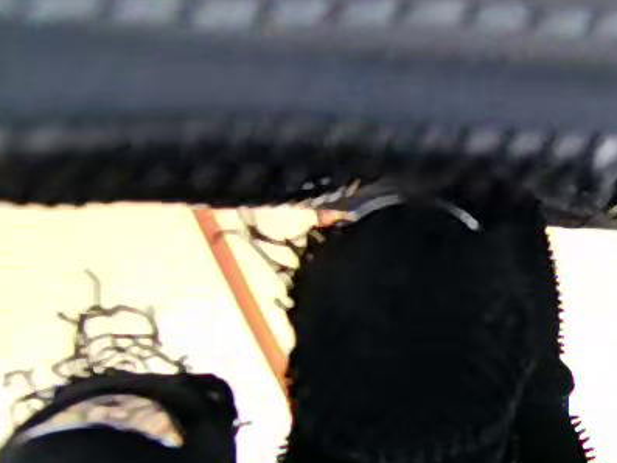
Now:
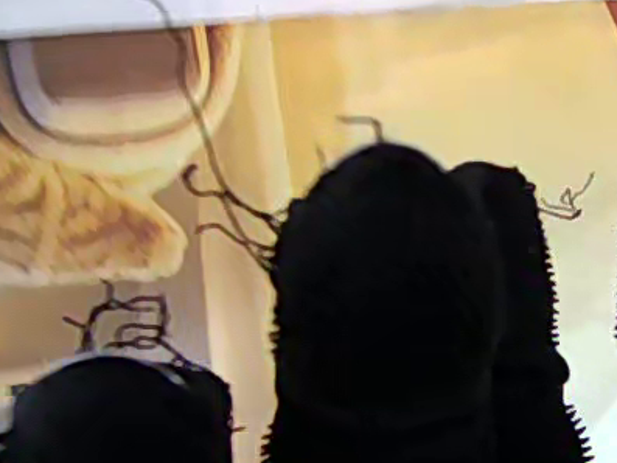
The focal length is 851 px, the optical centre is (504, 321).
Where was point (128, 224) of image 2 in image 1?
out of view
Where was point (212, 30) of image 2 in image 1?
out of view
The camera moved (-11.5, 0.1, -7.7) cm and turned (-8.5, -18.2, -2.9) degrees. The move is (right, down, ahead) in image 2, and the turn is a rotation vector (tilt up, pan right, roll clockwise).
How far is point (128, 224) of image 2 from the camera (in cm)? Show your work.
Match in image 1: out of view, so can't triangulate
Estimated depth: about 46.4 cm
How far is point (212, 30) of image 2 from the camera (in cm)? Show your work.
Match in image 1: out of view, so can't triangulate
Estimated depth: about 49.7 cm
